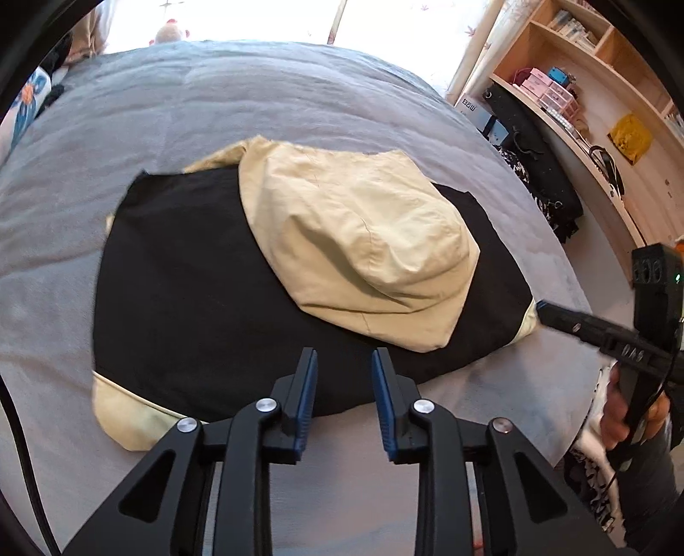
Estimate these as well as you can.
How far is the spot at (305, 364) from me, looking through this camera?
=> 101 mm
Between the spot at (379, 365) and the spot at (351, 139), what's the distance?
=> 434 mm
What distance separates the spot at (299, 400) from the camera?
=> 79 mm
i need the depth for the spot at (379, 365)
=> 102 mm
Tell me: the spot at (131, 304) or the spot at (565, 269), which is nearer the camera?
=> the spot at (131, 304)
